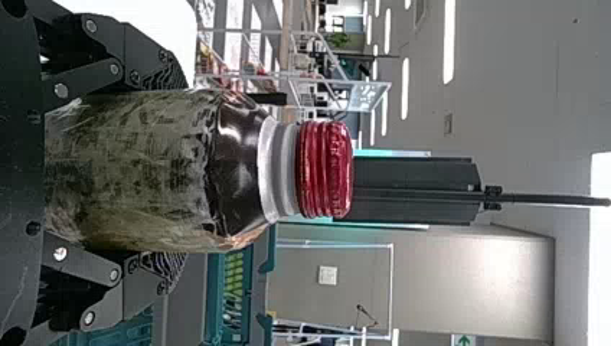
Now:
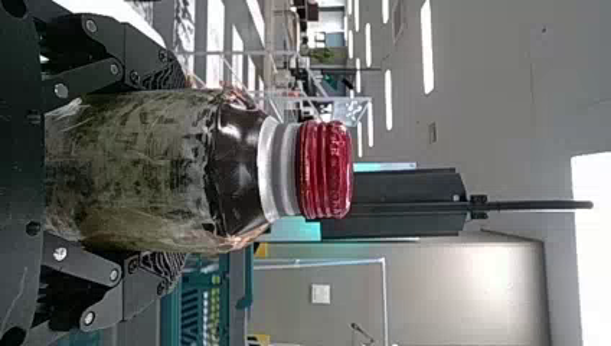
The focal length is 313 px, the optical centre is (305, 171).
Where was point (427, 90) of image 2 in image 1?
[446, 79]
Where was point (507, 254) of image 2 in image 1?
[517, 248]
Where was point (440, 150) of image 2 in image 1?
[456, 141]
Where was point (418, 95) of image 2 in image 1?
[436, 85]
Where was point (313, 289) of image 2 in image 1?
[321, 270]
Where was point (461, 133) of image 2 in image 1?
[478, 125]
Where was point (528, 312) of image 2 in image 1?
[533, 306]
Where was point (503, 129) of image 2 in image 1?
[522, 122]
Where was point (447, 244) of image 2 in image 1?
[457, 234]
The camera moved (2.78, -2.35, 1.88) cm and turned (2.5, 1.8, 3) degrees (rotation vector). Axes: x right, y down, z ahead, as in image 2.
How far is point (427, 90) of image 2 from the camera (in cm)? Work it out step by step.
Match in image 1: (446, 79)
Lens distortion: small
Corrected for the turn = (446, 79) rotated by (-2.5, -1.8, -3) degrees = (428, 88)
Disparity in y = 88 − 90 = -2 px, too small to triangulate
Depth by eye ≈ 426.1 cm
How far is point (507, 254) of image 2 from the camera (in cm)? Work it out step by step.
Match in image 1: (517, 248)
Lens distortion: small
Corrected for the turn = (517, 248) rotated by (-2.5, -1.8, -3) degrees = (509, 250)
Disparity in y = 250 − 254 = -4 px, too small to triangulate
Depth by eye ≈ 216.4 cm
